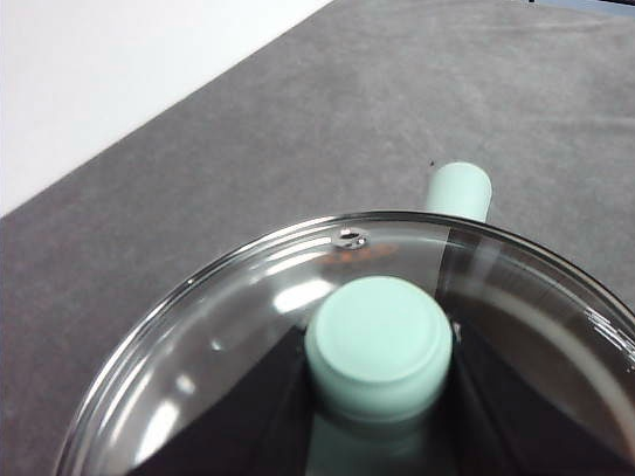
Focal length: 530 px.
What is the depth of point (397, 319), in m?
0.111
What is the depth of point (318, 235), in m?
0.191
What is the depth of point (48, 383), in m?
0.325
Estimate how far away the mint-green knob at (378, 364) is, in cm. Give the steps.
Physical size ≈ 3.1 cm
Endpoints: (378, 276), (378, 422)
Apparent size = 422 - 276 = 146 px
Depth = focal length · physical size / apparent size = 530 · 3.1 / 146 = 11.3 cm
